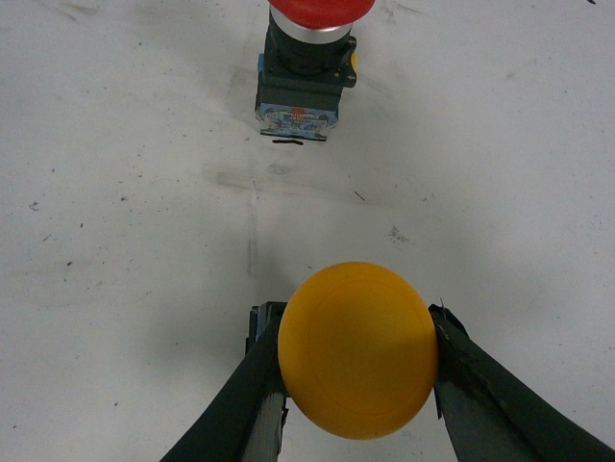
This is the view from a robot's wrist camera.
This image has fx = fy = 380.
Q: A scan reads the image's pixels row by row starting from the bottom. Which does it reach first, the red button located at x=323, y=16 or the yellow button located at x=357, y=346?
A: The yellow button.
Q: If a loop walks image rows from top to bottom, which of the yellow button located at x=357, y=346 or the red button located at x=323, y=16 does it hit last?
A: The yellow button.
